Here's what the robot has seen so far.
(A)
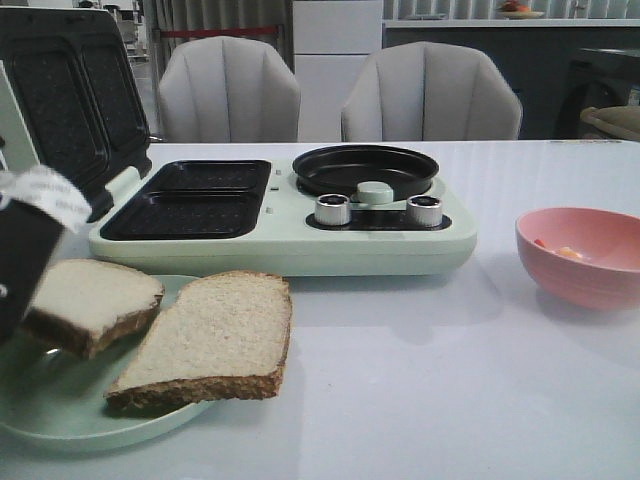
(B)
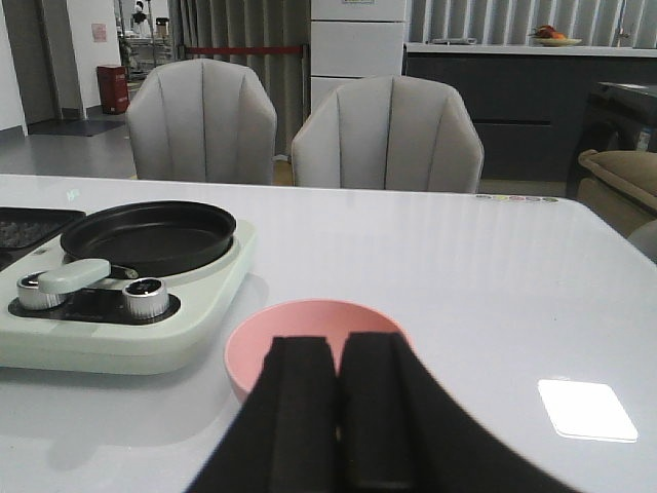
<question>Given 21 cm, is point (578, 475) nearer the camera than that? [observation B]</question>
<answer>No</answer>
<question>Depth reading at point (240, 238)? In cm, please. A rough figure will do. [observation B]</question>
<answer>53 cm</answer>
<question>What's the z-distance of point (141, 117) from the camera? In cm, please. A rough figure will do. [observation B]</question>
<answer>163 cm</answer>
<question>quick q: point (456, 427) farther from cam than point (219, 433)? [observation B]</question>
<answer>No</answer>
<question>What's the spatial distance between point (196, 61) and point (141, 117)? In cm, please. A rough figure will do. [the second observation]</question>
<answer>29 cm</answer>
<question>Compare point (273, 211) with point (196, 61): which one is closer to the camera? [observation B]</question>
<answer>Point (273, 211)</answer>
